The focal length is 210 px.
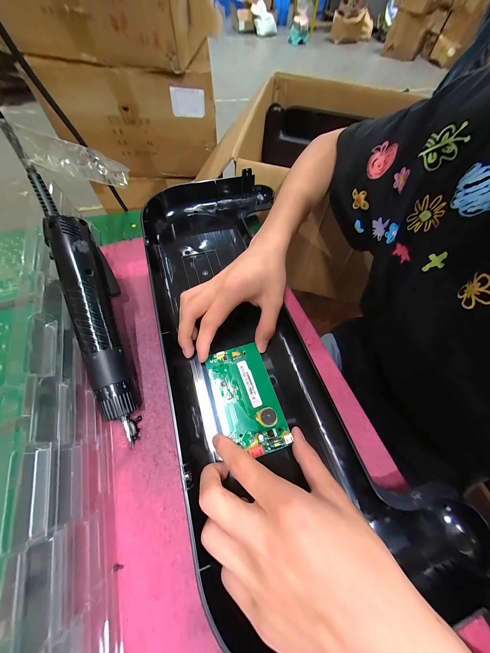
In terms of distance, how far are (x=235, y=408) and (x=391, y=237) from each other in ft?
0.876

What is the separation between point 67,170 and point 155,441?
0.910 feet

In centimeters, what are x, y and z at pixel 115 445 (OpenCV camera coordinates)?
(-12.2, 11.1, 20.1)

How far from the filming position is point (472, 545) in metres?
0.161

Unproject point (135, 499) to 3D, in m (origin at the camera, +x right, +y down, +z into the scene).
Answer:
(-0.093, 0.148, 0.183)

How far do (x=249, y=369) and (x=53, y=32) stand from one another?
100.2 cm

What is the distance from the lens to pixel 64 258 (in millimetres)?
196

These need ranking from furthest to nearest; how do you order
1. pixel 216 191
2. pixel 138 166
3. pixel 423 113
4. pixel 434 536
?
pixel 138 166, pixel 216 191, pixel 423 113, pixel 434 536

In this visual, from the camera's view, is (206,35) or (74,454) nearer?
(74,454)

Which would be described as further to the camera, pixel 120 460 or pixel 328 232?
pixel 328 232

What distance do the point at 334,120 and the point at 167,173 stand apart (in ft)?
2.059

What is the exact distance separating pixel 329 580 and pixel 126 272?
34.6 centimetres

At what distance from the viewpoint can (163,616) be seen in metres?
0.153

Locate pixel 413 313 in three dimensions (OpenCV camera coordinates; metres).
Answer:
(0.216, -0.017, 0.275)

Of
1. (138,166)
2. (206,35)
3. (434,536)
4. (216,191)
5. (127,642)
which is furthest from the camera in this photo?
(138,166)

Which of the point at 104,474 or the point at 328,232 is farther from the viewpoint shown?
the point at 328,232

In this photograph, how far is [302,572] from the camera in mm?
117

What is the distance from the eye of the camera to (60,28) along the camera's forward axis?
53.8cm

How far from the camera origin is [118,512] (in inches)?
7.04

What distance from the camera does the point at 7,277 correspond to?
215 mm

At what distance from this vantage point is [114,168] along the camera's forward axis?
22.5cm

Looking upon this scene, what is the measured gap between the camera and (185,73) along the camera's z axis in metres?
0.589

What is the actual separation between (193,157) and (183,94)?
162mm
